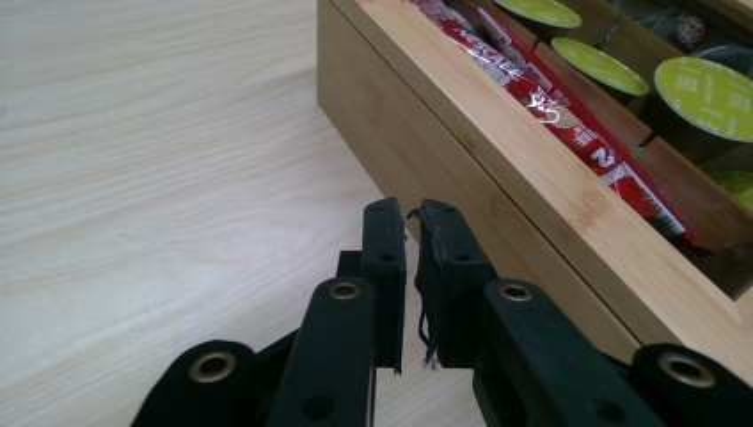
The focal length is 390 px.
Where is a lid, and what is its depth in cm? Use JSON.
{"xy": [588, 59], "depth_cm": 18.5}
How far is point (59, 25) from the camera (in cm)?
26.7
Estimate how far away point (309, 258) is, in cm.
19.2
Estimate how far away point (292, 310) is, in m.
0.177
